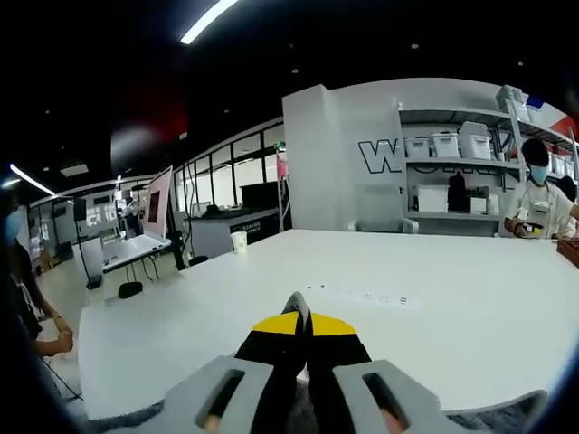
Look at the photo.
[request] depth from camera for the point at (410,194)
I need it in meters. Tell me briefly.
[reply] Along the camera's viewing axis, the point at (410,194) is 2.01 metres out.
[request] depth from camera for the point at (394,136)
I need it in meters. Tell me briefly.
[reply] Along the camera's viewing axis, the point at (394,136) is 2.12 metres out.
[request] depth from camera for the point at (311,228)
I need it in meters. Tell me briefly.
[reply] Along the camera's viewing axis, the point at (311,228) is 2.81 metres out.
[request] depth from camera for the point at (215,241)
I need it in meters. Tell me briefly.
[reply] Along the camera's viewing axis, the point at (215,241) is 2.33 metres out.
